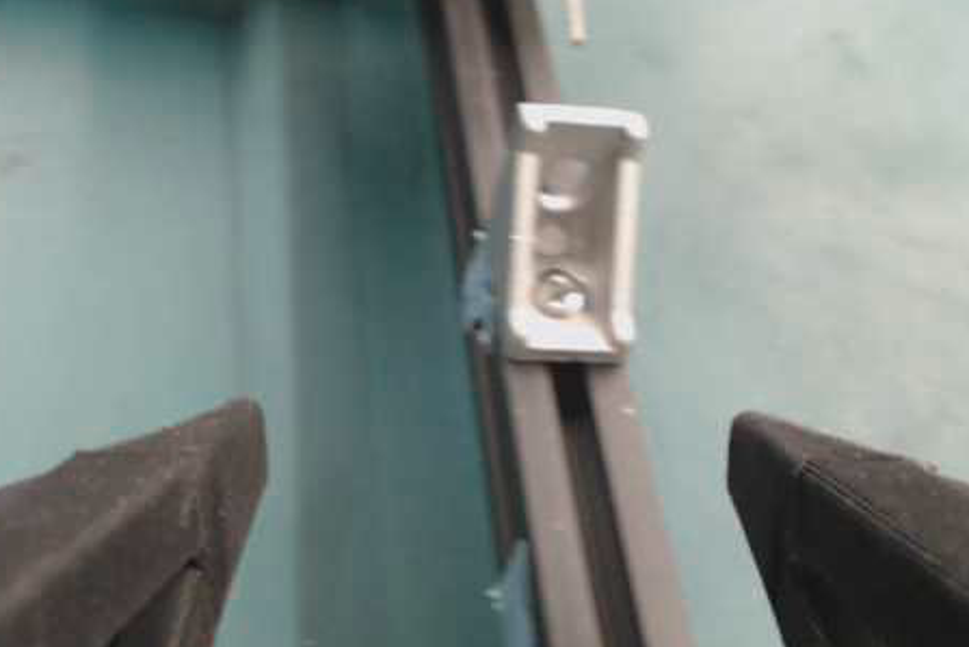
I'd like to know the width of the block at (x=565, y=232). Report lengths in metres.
Around 0.020 metres.

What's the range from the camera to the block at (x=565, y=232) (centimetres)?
Around 21.8 centimetres.

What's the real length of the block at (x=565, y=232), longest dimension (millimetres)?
Around 38 millimetres.

